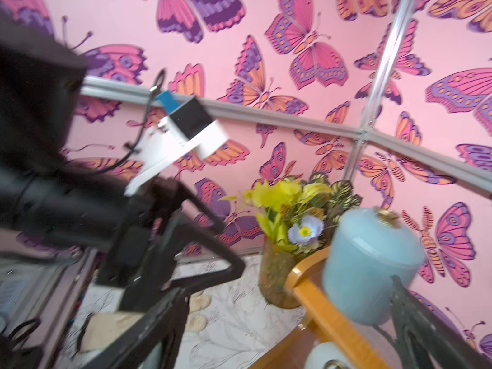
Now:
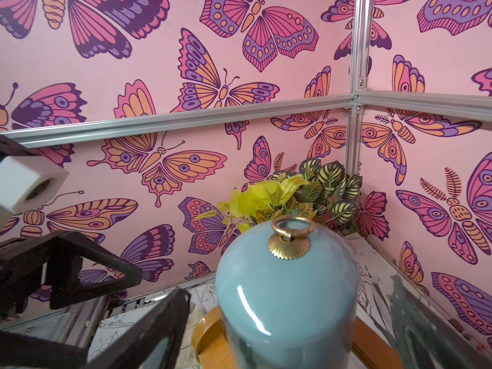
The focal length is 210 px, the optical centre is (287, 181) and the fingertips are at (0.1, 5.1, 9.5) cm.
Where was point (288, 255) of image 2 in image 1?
[391, 226]
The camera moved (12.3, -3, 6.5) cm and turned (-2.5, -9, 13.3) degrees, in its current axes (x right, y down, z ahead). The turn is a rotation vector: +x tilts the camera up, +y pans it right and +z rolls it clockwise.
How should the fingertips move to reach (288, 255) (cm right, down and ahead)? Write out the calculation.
Match in image 1: (391, 226)
Lens distortion: small
With the camera's turn undone = (391, 226) rotated by (2.5, 9, -13.3) degrees = (442, 189)
Parallax in x = 442 - 288 = 154 px
Pixels from centre = 442 - 287 = 155 px
Depth = (focal length * move right - pixels from centre * move ahead) / parallax = (210 * 12.3 - 155 * 6.5) / 154 = (2583 - 1007.5) / 154 = 1575.5 / 154 = 10.2 cm
Right of the camera ~ 0.0 cm
Down from the camera ~ 3.4 cm
From the fingertips = (right, down, depth) - fingertips = (0.0, 3.4, 10.2) - (0.1, 5.1, 9.5) = (-0.1, -1.7, 0.7) cm
Between the fingers? maybe
